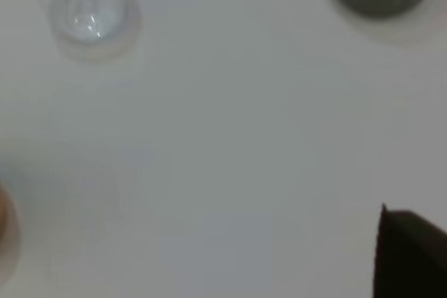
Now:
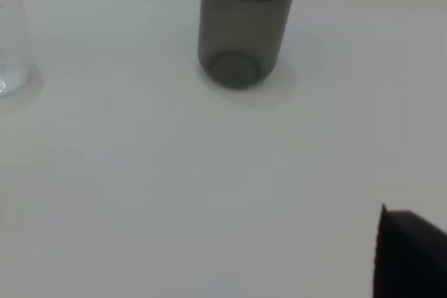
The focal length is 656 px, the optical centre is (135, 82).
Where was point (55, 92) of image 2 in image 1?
[157, 32]
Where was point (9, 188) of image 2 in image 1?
[114, 159]
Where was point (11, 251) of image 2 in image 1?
[123, 236]
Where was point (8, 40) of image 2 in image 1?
out of view
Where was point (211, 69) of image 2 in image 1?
out of view
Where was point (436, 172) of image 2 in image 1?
out of view
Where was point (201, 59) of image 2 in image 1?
out of view
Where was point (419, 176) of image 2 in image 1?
out of view
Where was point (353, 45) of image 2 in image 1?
out of view
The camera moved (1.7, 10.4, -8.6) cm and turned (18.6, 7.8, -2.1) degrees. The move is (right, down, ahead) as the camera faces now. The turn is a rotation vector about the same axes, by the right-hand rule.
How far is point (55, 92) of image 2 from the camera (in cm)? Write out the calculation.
In image 1: (157, 32)
Lens distortion: small
Without the rotation = (157, 32) rotated by (-18.6, -7.8, 2.1) degrees = (64, 248)
Parallax in y = 248 - 92 = 156 px
Pixels from centre = 248 - 82 = 166 px
Depth = (focal length * move down - pixels from centre * move ahead) / parallax = (656 * 10.4 - 166 * (-8.6)) / 156 = (6822.4 - (-1427.6)) / 156 = 8250 / 156 = 52.9 cm
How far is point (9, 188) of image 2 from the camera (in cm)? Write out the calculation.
In image 1: (114, 159)
Lens distortion: small
Without the rotation = (114, 159) rotated by (-18.6, -7.8, 2.1) degrees = (9, 393)
Parallax in y = 393 - 188 = 205 px
Pixels from centre = 393 - 82 = 311 px
Depth = (focal length * move down - pixels from centre * move ahead) / parallax = (656 * 10.4 - 311 * (-8.6)) / 205 = (6822.4 - (-2674.6)) / 205 = 9497 / 205 = 46.3 cm
